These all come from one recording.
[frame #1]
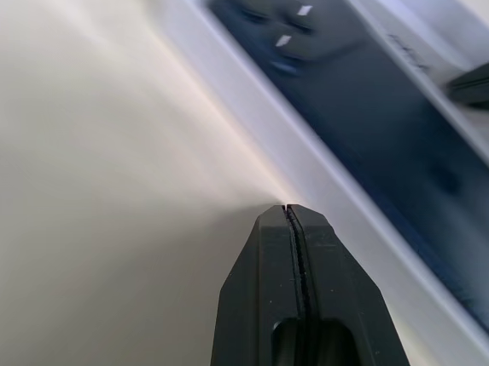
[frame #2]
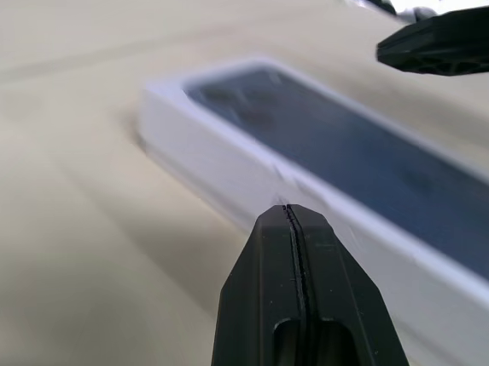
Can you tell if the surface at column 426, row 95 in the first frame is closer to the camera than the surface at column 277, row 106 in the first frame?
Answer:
No.
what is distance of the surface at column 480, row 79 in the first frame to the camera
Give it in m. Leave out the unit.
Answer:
0.142
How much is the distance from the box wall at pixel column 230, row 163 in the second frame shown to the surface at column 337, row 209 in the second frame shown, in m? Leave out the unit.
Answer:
0.045
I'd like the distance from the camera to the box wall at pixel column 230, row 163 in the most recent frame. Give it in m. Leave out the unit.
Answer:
0.130
